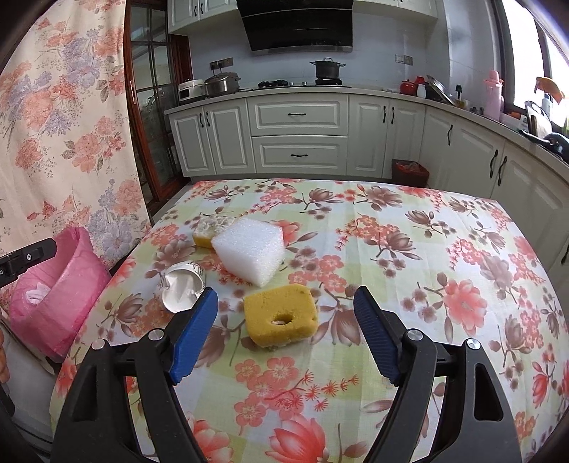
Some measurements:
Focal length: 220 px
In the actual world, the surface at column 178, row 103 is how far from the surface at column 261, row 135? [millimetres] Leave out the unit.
1107

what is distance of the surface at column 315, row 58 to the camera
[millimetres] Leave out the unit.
1457

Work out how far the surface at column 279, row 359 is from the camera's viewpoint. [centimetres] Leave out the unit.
18.4

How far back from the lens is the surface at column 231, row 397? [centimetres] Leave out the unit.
15.6

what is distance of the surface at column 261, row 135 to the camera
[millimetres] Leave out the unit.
1537

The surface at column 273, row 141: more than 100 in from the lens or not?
Nope.

